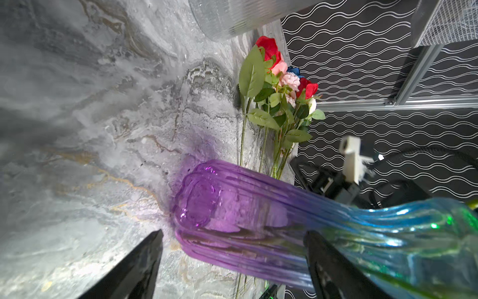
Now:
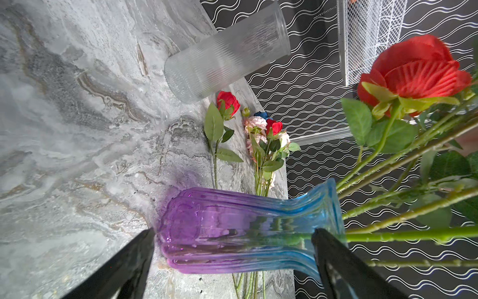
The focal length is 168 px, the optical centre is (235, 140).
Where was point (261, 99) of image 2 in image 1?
[291, 50]
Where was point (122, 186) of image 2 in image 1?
[124, 155]
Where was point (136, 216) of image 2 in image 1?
[144, 195]
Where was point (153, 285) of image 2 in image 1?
[164, 269]
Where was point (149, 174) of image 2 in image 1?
[161, 139]
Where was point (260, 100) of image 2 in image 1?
[289, 51]
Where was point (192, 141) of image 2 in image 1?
[214, 97]
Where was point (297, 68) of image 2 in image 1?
[350, 13]
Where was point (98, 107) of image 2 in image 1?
[76, 21]
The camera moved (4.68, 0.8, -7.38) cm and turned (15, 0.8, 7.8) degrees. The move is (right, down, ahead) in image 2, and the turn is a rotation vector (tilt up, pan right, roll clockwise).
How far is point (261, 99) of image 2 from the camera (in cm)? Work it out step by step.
Match in image 1: (291, 50)
Lens distortion: small, but non-square pixels can throw off triangulation
Depth ≈ 76.5 cm
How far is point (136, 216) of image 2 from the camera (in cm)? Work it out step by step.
Match in image 1: (144, 195)
Lens distortion: small
Corrected for the turn = (144, 195) rotated by (-15, -0.8, -7.8) degrees = (140, 265)
Parallax in y = 265 - 216 = 49 px
Pixels from centre = 265 - 140 = 125 px
Depth = (focal length × move down - pixels from centre × move ahead) / parallax = (168 × 0.8 - 125 × (-7.38)) / 49 = (134.4 - (-922.5)) / 49 = 1056.9 / 49 = 21.6 cm
